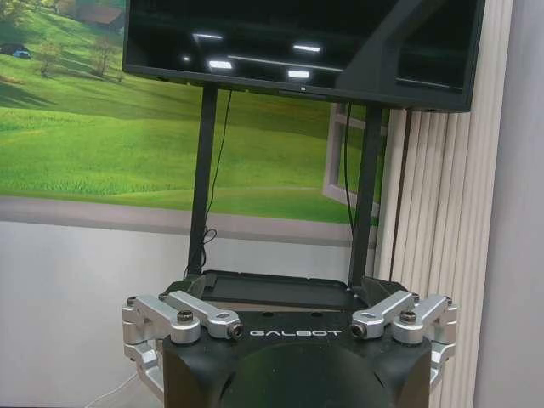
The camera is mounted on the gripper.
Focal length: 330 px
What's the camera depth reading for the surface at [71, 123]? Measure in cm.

107.6 centimeters

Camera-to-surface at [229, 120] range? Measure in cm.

112.6 centimeters

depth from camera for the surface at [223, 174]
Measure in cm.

113.8 centimeters

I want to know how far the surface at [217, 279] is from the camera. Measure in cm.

102.8 centimeters

